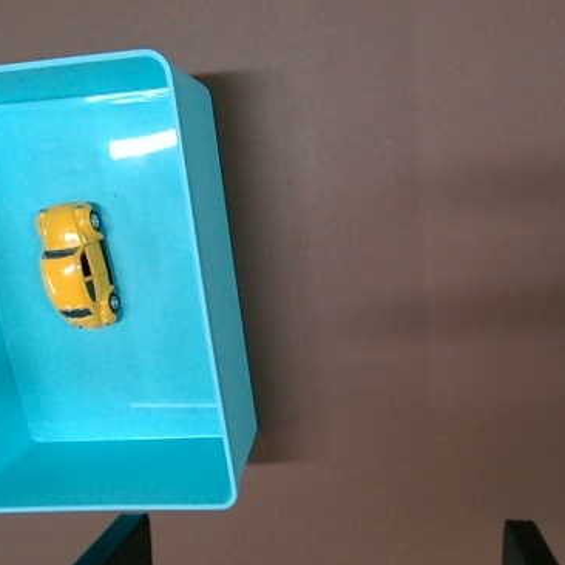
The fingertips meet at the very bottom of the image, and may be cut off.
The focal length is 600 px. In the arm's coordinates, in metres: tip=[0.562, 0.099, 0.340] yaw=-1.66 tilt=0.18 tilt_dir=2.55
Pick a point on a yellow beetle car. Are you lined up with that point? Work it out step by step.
Yellow beetle car: pixel (77, 275)
Where the gripper would land: (390, 299)
Error right in the picture ≈ -0.249 m
Error up in the picture ≈ 0.028 m
Picture right, in the arm's axes = (cos(yaw), sin(yaw)) = (cos(-1.66), sin(-1.66)) = (-0.089, -0.996)
Picture up, in the arm's axes = (-sin(yaw), cos(yaw)) = (0.996, -0.089)
Move = error right * picture right + error up * picture up = -0.249 * (-0.089, -0.996) + 0.028 * (0.996, -0.089) = (0.050, 0.246) m
Target = tip + move = (0.562, 0.099) + (0.050, 0.246) = (0.612, 0.345) m
Length of the move = sqrt(0.050^2 + 0.246^2) = 0.251 m
Lined up (within 0.02 m)? 0.251 >= 0.02, so no
